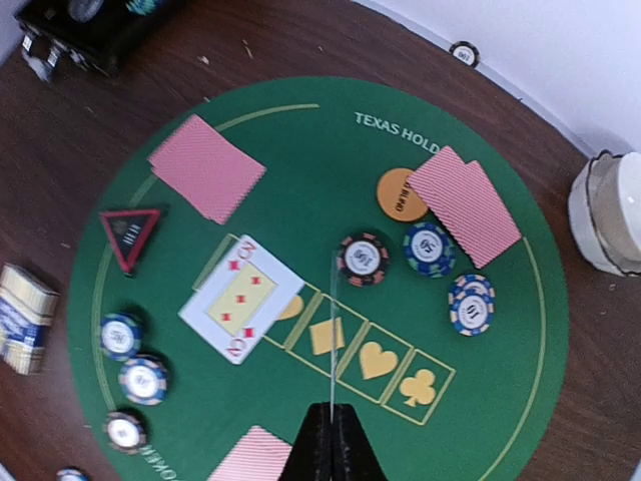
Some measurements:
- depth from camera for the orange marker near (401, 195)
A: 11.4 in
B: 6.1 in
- A
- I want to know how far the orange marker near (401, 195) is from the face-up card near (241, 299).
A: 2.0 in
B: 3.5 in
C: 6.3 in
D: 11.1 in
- C
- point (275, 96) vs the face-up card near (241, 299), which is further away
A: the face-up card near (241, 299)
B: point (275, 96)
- B
